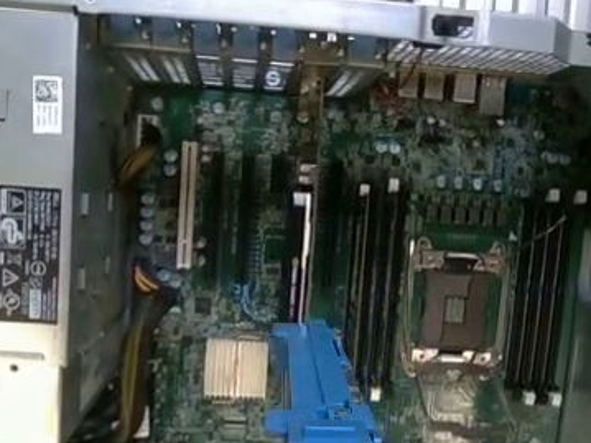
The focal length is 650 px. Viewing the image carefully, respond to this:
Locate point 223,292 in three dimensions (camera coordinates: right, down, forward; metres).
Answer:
(-0.052, 0.051, 0.461)

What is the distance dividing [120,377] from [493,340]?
27.0 centimetres

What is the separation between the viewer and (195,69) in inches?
15.65

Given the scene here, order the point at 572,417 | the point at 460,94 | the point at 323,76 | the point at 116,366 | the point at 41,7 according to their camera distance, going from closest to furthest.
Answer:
the point at 41,7 < the point at 323,76 < the point at 116,366 < the point at 460,94 < the point at 572,417

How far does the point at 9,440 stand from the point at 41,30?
196 millimetres

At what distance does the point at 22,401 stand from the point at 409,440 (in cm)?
28.8

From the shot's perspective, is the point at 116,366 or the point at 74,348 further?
the point at 116,366

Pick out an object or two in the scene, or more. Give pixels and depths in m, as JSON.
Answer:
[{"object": "motherboard", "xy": [414, 208], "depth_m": 0.470}]

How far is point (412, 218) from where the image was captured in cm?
47.0

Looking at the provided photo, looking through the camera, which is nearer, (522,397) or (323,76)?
(323,76)

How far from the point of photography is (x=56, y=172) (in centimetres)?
30.3

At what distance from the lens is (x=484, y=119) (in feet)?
1.554

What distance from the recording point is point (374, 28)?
1.017ft

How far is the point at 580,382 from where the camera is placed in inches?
18.46

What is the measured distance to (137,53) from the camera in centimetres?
35.8

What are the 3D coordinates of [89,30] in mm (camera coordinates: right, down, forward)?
(-99, -92, 318)

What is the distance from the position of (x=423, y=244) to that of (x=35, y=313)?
27.5 centimetres

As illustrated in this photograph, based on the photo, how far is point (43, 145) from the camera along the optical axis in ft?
0.990
